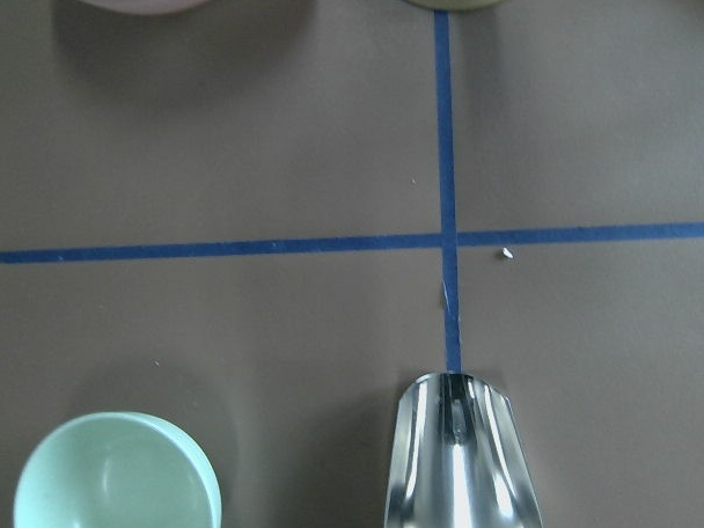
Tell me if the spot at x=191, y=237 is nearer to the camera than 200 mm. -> no
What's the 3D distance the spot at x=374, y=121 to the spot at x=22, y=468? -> Roughly 368 mm.
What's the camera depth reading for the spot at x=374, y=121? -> Its depth is about 376 mm.
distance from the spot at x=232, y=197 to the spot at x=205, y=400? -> Straight line: 148 mm.
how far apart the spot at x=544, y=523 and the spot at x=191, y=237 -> Around 313 mm, point to point.
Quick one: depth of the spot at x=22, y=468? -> Looks like 403 mm.
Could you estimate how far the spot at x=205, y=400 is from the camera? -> Somewhere near 387 mm.
